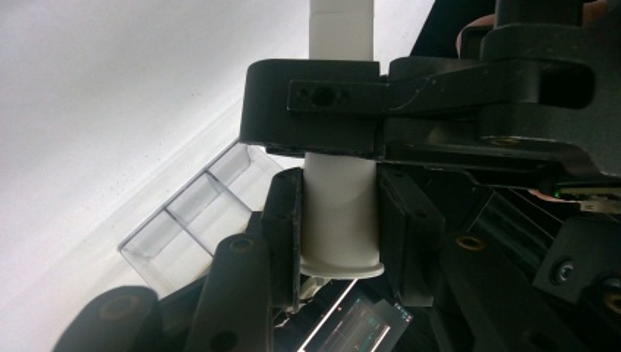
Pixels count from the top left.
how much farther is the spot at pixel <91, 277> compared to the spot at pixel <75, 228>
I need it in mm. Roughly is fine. 46 millimetres.
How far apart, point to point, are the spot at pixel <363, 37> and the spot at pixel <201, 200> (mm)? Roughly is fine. 189 millimetres.
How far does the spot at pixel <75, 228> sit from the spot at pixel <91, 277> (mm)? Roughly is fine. 67 millimetres.
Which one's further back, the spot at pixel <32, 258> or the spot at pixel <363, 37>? The spot at pixel <32, 258>.
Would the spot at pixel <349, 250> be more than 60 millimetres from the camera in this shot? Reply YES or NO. YES.
